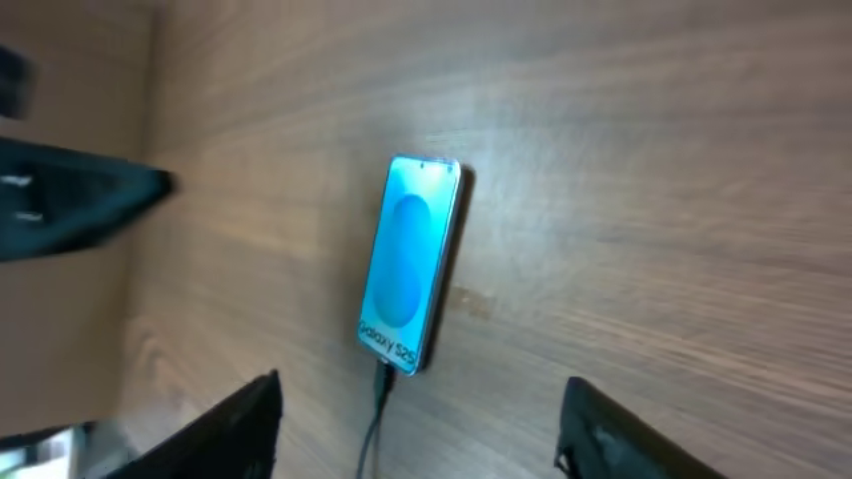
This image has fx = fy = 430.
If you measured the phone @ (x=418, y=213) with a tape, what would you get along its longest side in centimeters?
roughly 14.4 cm
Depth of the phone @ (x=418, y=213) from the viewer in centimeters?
roughly 29.2 cm
